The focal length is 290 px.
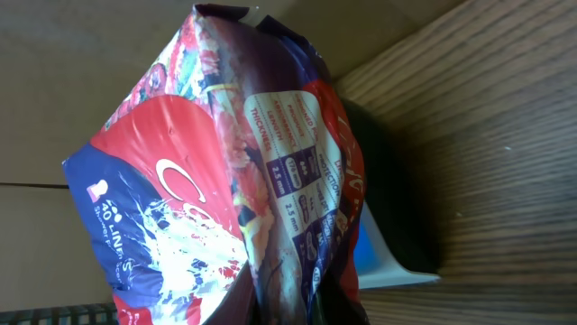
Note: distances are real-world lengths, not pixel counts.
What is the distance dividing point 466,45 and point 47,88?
0.29 metres

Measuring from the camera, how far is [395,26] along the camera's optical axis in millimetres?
186

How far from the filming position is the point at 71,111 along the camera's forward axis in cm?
26.0

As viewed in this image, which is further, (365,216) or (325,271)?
(365,216)

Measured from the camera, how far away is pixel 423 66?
184 millimetres

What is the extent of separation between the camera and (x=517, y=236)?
5.45 inches

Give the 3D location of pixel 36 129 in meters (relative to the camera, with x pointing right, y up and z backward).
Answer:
(-0.247, 0.031, -0.287)

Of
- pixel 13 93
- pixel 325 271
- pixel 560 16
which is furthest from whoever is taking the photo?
pixel 13 93

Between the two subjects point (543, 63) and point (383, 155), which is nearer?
point (543, 63)

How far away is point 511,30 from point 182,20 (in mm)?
178

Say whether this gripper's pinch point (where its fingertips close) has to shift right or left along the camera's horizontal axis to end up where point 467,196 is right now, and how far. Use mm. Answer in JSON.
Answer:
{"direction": "right", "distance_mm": 98}

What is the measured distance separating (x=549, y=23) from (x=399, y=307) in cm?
17.0

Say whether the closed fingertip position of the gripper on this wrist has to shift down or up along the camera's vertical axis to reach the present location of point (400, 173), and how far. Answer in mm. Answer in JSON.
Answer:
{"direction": "up", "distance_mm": 27}

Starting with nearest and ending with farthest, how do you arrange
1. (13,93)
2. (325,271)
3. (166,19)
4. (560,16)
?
(325,271) → (560,16) → (166,19) → (13,93)

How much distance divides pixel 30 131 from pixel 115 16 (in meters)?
0.21

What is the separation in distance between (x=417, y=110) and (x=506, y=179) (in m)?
0.06

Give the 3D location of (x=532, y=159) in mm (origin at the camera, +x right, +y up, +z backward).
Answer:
(117, 1, -137)

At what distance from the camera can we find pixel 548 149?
0.13 m

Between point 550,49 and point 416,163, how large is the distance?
3.23 inches

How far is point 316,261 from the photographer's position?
7.7 cm

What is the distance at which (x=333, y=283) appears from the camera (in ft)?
0.23

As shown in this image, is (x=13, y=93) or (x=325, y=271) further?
(x=13, y=93)

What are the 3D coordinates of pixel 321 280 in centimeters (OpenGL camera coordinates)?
(0.9, -2.9, -7.2)

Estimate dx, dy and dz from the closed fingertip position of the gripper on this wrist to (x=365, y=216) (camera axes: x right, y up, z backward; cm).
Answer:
(3.8, 0.8, -4.6)

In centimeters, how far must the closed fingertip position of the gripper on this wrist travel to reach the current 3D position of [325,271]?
2.2

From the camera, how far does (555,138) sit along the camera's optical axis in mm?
131

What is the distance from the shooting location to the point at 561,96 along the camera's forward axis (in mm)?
132
